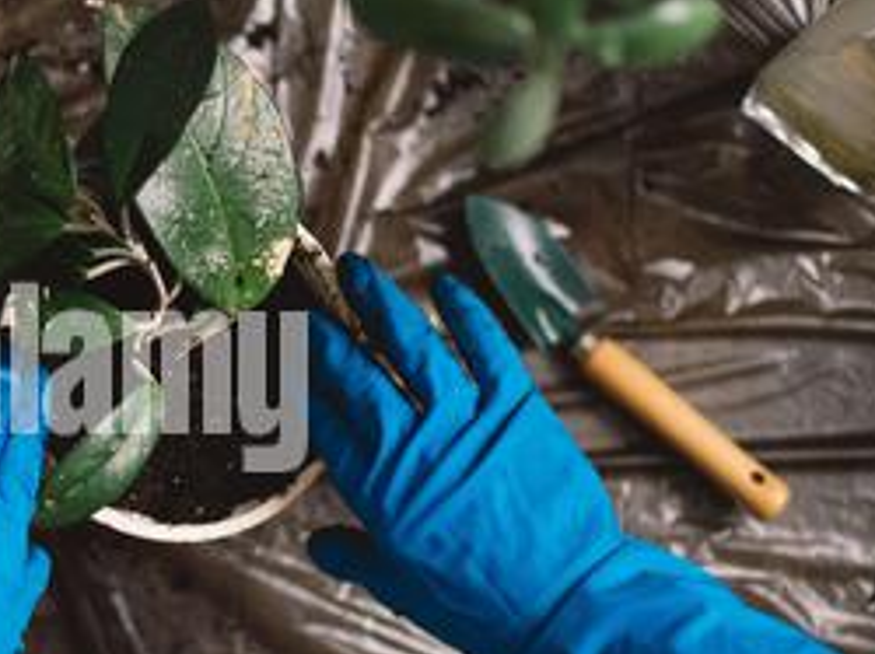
What's the range from the camera to the metal garden trowel?
=> 38.8 in
Give me the direct distance from the metal garden trowel at (603, 358) to the white plastic planter at (267, 505).
=> 6.9 in
I'd like to know the distance between pixel (484, 218) and pixel (260, 141).
=> 7.3 in
is the white plastic planter at (267, 505) closer than 57 in to the camera
Yes or no?
=> Yes
Pixel (600, 173) is it farther from camera than pixel (260, 141)? Yes or no?
=> Yes
Measure how far pixel (526, 561) and pixel (600, 173) are from each other.
=> 7.8 in
How far back from the lens is pixel (526, 561)?
=> 36.7 in
